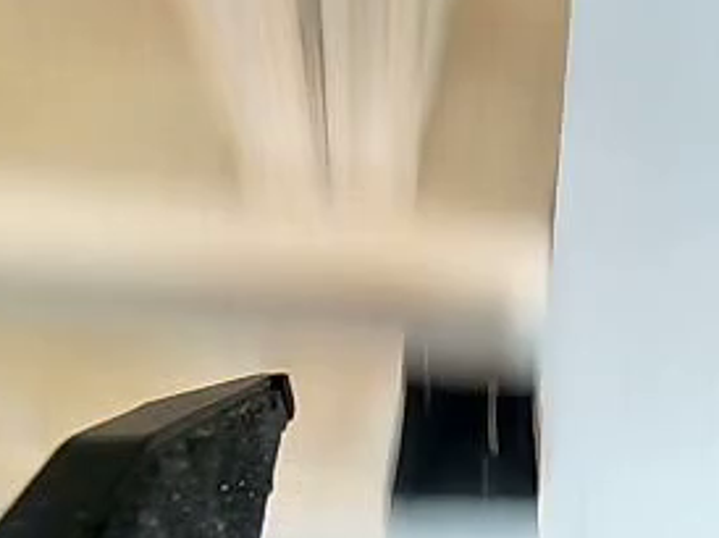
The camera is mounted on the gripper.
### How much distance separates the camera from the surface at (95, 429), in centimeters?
7

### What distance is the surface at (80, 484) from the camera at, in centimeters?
7

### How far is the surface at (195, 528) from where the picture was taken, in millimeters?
78

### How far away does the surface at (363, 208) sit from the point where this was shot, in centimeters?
18

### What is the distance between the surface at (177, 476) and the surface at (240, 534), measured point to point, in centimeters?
2

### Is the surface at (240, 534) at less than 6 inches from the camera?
yep

